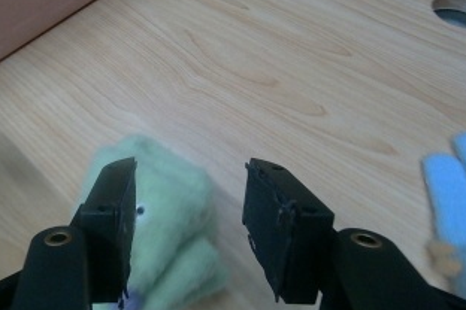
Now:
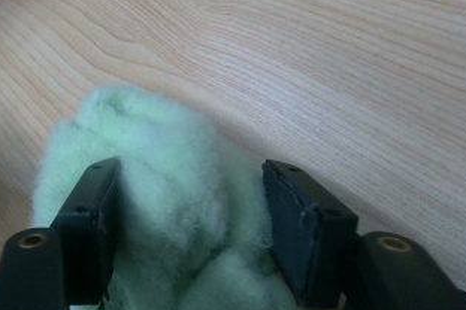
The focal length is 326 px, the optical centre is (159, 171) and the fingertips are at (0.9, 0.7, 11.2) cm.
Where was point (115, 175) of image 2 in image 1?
[131, 175]
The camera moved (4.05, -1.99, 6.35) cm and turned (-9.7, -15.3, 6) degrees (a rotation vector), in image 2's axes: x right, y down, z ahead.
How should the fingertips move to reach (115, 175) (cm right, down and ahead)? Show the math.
In image 1: (131, 175)
Lens distortion: small
Without the rotation = (131, 175) rotated by (9.7, 15.3, -6) degrees = (217, 117)
Parallax in x = 217 - 115 = 102 px
Pixels from centre = 217 - 159 = 58 px
Depth = (focal length · move right - pixels from centre · move ahead) / parallax = (326 · 4.05 - 58 · 6.35) / 102 = (1320.3 - 368.3) / 102 = 952 / 102 = 9.3 cm
Right of the camera = (x - centre x) · depth / focal length = (115 - 159) · 9.3 / 326 = -1.3 cm
Down from the camera = (y - centre y) · depth / focal length = (175 - 171) · 9.3 / 326 = 0.1 cm
From the fingertips = (right, down, depth) - fingertips = (-1.3, 0.1, 9.3) - (0.9, 0.7, 11.2) = (-2.2, -0.6, -1.9) cm
If I closed now, would that point be between the fingertips? maybe
